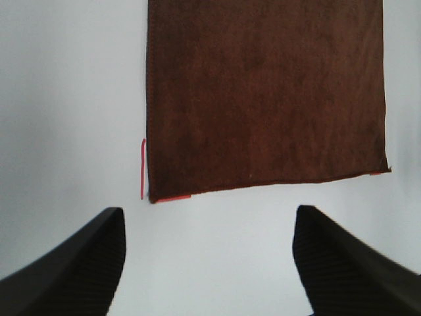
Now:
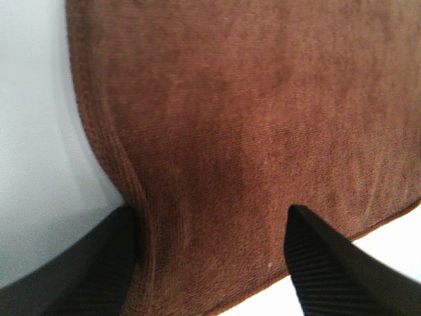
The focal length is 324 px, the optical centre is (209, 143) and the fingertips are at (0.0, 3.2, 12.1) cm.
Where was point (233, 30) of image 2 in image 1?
[229, 30]
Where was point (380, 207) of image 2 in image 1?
[332, 167]
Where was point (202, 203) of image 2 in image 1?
[209, 122]
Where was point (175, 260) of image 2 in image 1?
[193, 148]
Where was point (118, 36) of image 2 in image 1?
[170, 23]
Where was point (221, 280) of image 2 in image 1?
[220, 173]
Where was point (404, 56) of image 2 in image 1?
[346, 66]
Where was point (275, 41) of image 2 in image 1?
[254, 40]
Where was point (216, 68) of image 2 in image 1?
[219, 48]
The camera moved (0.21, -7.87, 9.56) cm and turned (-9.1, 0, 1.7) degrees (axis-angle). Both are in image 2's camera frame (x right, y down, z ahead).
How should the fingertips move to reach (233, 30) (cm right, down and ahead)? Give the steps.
Match in image 1: (229, 30)
Lens distortion: small
Corrected for the turn = (229, 30) rotated by (9.1, 0, -1.7) degrees = (226, -32)
Disparity in y = -32 - 30 = -62 px
Pixels from centre = -32 - 143 = -175 px
Depth = (focal length * move down - pixels from centre * move ahead) / disparity = (324 * (-7.87) - (-175) * 9.56) / (-62) = (-2549.88 - (-1673)) / (-62) = -876.88 / (-62) = 14.1 cm
Right of the camera = (x - centre x) * depth / focal length = (233 - 209) * 14.1 / 324 = 1.0 cm
Down from the camera = (y - centre y) * depth / focal length = (30 - 143) * 14.1 / 324 = -4.9 cm
From the fingertips = (right, down, depth) - fingertips = (1.0, -4.9, 14.1) - (0.0, 3.2, 12.1) = (1.0, -8.1, 2.0) cm
Between the fingers? no
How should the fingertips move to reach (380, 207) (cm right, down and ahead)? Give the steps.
Match in image 1: (332, 167)
Lens distortion: small
Corrected for the turn = (332, 167) rotated by (9.1, 0, -1.7) degrees = (332, 112)
Disparity in y = 112 - 207 = -95 px
Pixels from centre = 112 - 143 = -31 px
Depth = (focal length * move down - pixels from centre * move ahead) / disparity = (324 * (-7.87) - (-31) * 9.56) / (-95) = (-2549.88 - (-296.36)) / (-95) = -2253.52 / (-95) = 23.7 cm
Right of the camera = (x - centre x) * depth / focal length = (380 - 209) * 23.7 / 324 = 12.5 cm
Down from the camera = (y - centre y) * depth / focal length = (207 - 143) * 23.7 / 324 = 4.7 cm
From the fingertips = (right, down, depth) - fingertips = (12.5, 4.7, 23.7) - (0.0, 3.2, 12.1) = (12.5, 1.5, 11.6) cm
Between the fingers? no
